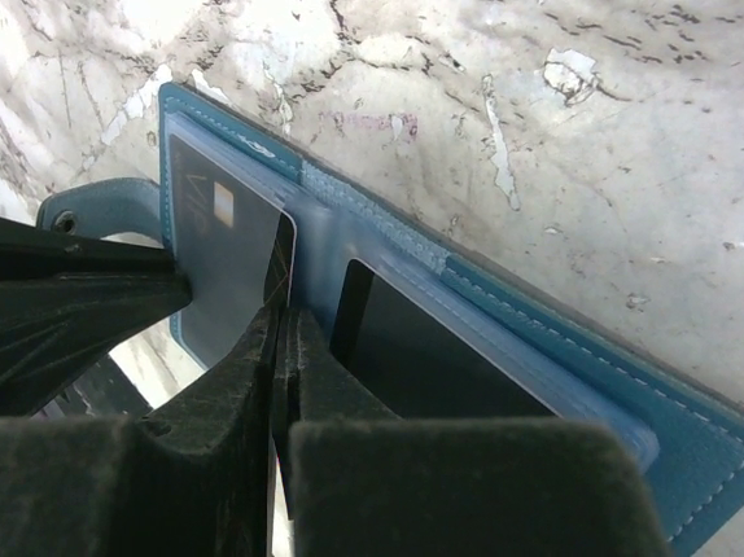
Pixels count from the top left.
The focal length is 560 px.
Input: Say whether the arm needs to shift left or right to align with the black VIP card at x=231, y=229.
Output: left
Input: how much do we shift the wrist sideways to center the fingers on the card holder at x=712, y=452
Output: right 0.068 m
Input: In the direction the fingers point, how far is the black VIP card at x=231, y=229 ahead of the jaws?
Output: 0.024 m
